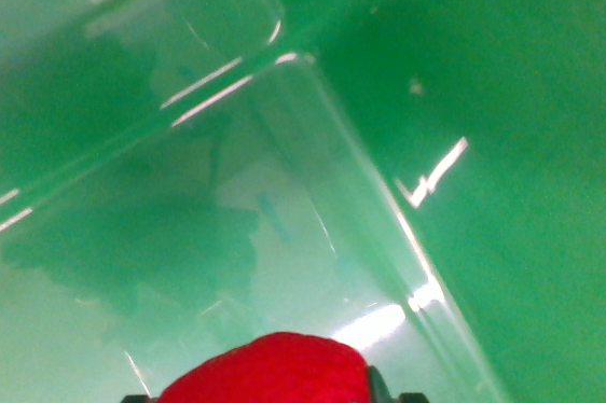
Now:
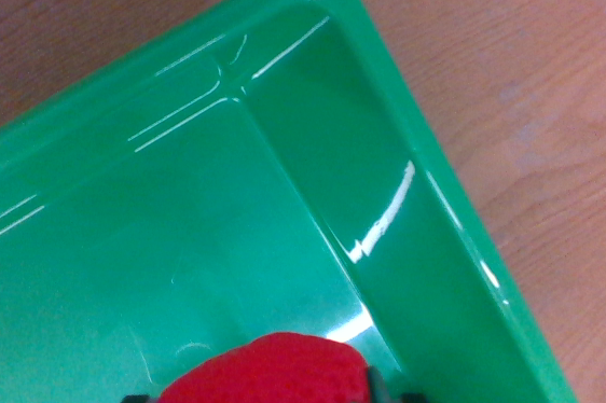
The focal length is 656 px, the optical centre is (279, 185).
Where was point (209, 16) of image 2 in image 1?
out of view
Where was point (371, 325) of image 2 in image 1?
out of view
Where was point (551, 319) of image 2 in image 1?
out of view
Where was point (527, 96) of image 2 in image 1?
out of view
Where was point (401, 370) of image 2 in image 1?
out of view
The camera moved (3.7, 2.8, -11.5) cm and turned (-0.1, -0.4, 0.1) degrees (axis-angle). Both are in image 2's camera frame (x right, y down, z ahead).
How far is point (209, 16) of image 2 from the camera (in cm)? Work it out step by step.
In image 1: out of view, so can't triangulate
Estimated depth ≈ 14.9 cm
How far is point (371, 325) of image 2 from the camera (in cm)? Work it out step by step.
In image 1: out of view, so can't triangulate
Estimated depth ≈ 26.5 cm
